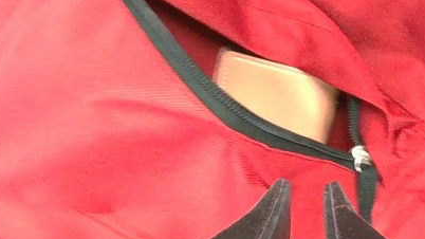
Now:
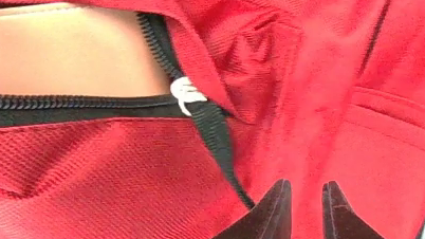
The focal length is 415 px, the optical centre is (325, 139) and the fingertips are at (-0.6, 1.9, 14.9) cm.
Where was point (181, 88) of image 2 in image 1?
[359, 152]
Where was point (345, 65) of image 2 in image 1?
out of view
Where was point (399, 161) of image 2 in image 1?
out of view
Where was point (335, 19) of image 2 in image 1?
out of view
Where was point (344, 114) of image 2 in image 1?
out of view
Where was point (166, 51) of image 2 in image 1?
[359, 125]
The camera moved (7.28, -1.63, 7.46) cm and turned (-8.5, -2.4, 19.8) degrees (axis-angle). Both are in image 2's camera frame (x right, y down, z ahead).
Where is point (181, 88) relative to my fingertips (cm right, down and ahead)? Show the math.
Same point in image 1: (359, 152)
Lens distortion: small
With the camera's turn undone = (359, 152) rotated by (8.5, 2.4, -19.8) degrees = (368, 76)
Shift in x = 368 - 181 = 187 px
Pixels from centre = 368 - 325 = 43 px
Depth = (focal length · move right - pixels from centre · move ahead) / shift = (415 · 7.28 - 43 · 7.46) / 187 = (3021.2 - 320.78) / 187 = 2700.42 / 187 = 14.4 cm
Right of the camera = (x - centre x) · depth / focal length = (181 - 325) · 14.4 / 415 = -5.0 cm
Down from the camera = (y - centre y) · depth / focal length = (88 - 139) · 14.4 / 415 = -1.8 cm
From the fingertips = (right, down, depth) - fingertips = (-5.0, -1.8, 14.4) - (-0.6, 1.9, 14.9) = (-4.4, -3.7, -0.5) cm
Between the fingers? no
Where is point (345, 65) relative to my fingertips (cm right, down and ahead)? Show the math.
Same point in image 1: out of view, so can't triangulate
Depth ≈ 17.5 cm
Right of the camera = (x - centre x) · depth / focal length = (345 - 325) · 17.5 / 415 = 0.8 cm
Down from the camera = (y - centre y) · depth / focal length = (65 - 139) · 17.5 / 415 = -3.1 cm
From the fingertips = (right, down, depth) - fingertips = (0.8, -3.1, 17.5) - (-0.6, 1.9, 14.9) = (1.4, -5.0, 2.6) cm
Between the fingers? no
